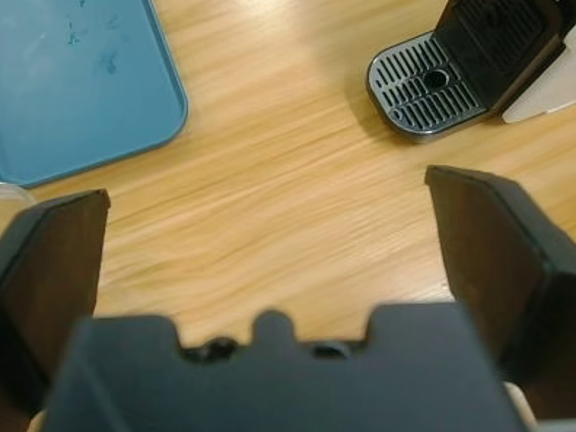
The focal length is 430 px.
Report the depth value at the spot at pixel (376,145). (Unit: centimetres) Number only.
36.2
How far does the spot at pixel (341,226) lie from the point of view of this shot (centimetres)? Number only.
33.9
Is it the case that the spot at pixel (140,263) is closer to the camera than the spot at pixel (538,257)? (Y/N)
N
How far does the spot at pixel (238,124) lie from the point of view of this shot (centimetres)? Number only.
36.0
